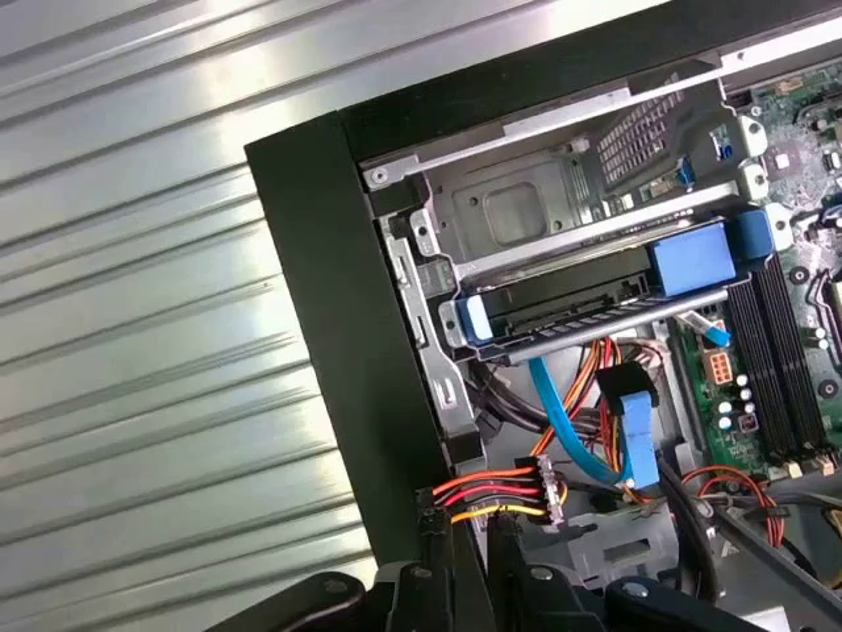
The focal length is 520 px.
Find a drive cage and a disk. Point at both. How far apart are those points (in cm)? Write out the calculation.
Drive cage: pixel (526, 210), depth ≈ 34.3 cm
Disk: pixel (571, 304), depth ≈ 19.7 cm
Offset in the image plane ≈ 6.8 cm
Depth offset = 34.3 - 19.7 = 14.6 cm
Total distance = √(offset in the image plane² + depth offset²) = √(6.8² + 14.6²) = 16.1 cm
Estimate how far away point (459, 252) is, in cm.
34.5
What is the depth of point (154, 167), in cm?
35.6
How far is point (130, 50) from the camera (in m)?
0.351
